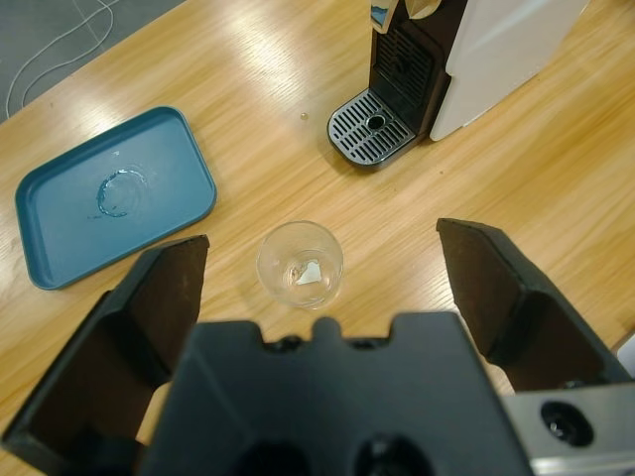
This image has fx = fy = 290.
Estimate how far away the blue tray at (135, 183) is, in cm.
35.0
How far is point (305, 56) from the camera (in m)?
0.390
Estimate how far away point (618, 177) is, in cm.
31.6
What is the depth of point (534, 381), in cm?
7.5
